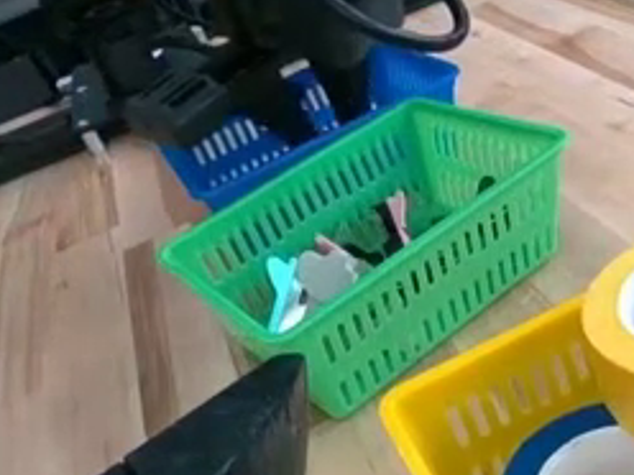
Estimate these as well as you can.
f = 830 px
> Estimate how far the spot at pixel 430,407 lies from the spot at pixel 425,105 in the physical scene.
approx. 20.2 centimetres
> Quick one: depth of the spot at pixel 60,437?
approx. 38.3 centimetres
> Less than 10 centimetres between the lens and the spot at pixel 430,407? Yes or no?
no
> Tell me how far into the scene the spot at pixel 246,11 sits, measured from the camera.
approx. 40.1 centimetres
